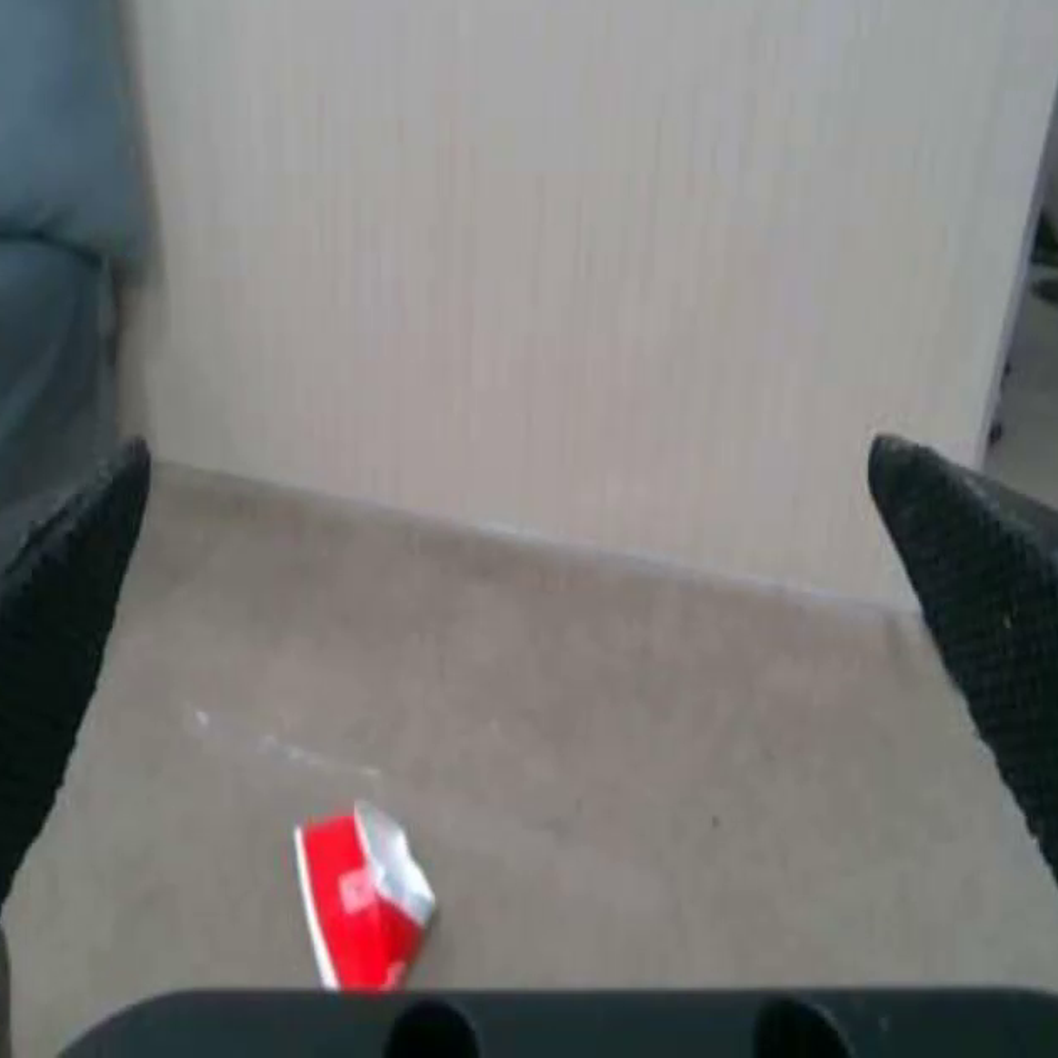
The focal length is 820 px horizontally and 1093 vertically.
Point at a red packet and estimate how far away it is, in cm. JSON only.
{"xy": [365, 887], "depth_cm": 67.2}
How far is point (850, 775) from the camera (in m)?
0.850
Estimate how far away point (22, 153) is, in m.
1.073
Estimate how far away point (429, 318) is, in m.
1.139
